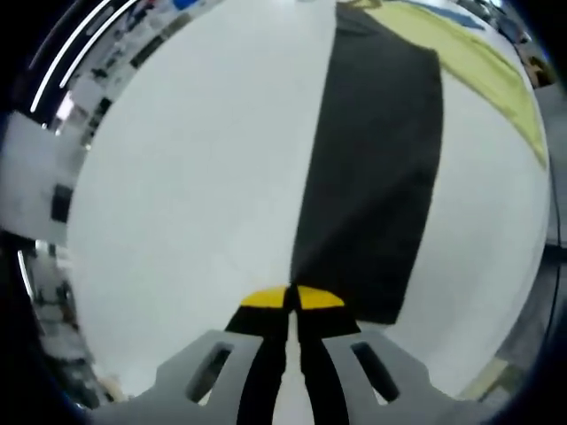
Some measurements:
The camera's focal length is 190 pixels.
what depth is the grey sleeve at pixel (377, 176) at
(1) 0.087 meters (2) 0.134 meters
2
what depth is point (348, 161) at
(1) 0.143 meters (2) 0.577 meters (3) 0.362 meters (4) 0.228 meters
1
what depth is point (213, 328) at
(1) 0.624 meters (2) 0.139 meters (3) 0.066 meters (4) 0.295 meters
2
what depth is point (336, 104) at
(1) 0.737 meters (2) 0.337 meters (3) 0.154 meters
3
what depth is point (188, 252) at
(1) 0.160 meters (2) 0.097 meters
1
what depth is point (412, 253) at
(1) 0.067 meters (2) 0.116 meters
2
